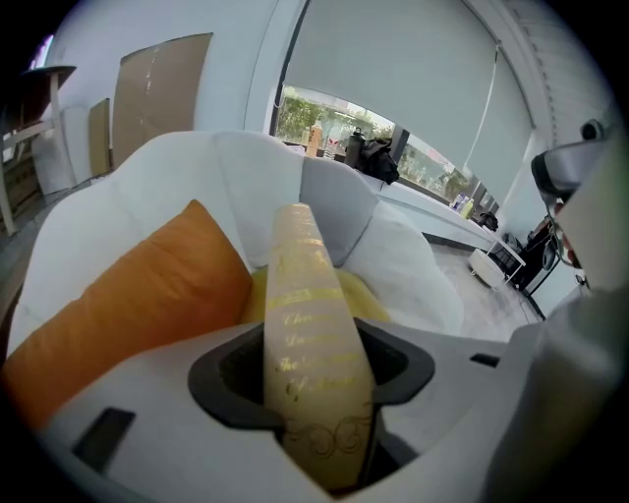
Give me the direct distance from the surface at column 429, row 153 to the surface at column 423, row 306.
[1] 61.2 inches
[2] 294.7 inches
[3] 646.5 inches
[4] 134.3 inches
[1] 61.2 inches
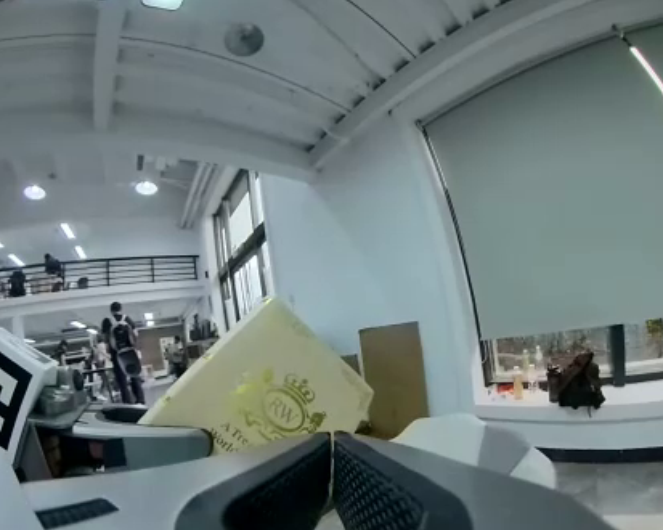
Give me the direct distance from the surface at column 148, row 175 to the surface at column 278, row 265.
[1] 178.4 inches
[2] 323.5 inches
[1] 178.4 inches
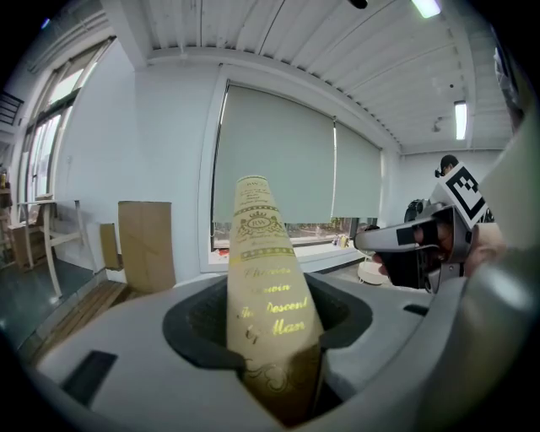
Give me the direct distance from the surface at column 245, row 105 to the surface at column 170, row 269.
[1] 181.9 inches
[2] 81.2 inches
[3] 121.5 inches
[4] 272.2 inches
[2] 81.2 inches
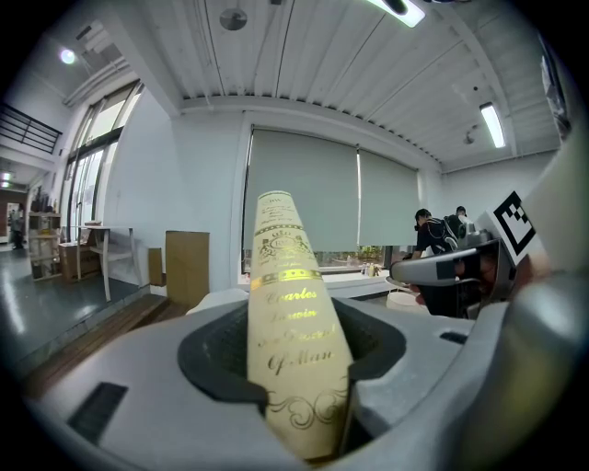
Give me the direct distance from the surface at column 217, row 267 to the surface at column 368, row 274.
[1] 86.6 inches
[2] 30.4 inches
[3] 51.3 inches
[1] 86.6 inches
